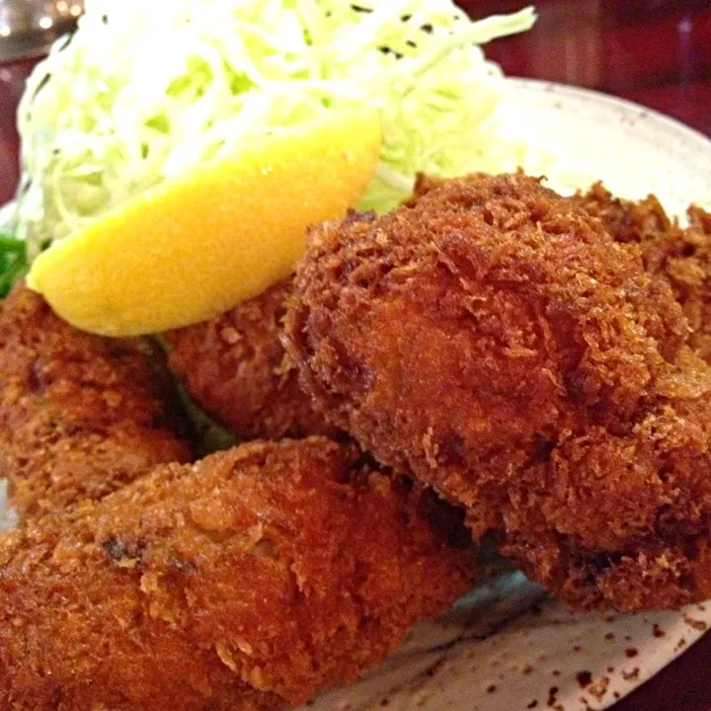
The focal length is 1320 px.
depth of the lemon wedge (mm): 248
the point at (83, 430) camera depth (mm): 251
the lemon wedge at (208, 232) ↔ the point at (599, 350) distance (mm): 82
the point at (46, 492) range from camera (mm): 239
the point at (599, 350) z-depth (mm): 203
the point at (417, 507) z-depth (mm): 224
